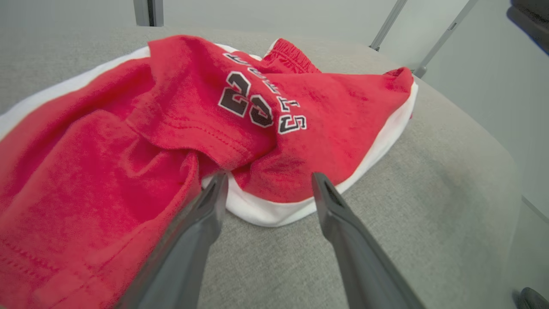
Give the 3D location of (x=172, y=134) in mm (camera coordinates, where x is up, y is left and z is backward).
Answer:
(16, 53, -108)

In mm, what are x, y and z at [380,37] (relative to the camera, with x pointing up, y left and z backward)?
(654, -542, -1060)

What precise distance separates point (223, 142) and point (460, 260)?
0.239m

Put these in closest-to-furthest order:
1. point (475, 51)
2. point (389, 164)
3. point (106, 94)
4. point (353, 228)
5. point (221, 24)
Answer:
point (353, 228) < point (106, 94) < point (389, 164) < point (221, 24) < point (475, 51)

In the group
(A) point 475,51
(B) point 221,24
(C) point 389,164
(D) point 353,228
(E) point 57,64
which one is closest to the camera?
(D) point 353,228

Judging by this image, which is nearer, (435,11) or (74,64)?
(74,64)

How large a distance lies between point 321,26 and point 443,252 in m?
0.904

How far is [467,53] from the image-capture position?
1.086 m

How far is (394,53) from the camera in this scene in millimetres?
1227

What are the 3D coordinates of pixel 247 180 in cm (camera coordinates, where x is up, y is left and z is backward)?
(-1.0, 1.7, -13.0)

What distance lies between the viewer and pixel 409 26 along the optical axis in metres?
1.101

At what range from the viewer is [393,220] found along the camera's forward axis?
0.192 m

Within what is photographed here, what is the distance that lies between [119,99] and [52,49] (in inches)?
5.15

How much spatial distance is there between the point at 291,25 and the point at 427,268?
836 mm

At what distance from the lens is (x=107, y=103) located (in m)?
0.132

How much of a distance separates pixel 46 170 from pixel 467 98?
151.2 cm

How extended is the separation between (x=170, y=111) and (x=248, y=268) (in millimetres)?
97

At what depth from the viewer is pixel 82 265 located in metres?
0.086

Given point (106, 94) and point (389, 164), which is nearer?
point (106, 94)

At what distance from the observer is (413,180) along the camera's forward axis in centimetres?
23.8

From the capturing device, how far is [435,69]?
1.274 meters

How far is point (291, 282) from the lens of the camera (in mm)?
125

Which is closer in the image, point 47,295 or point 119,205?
point 47,295
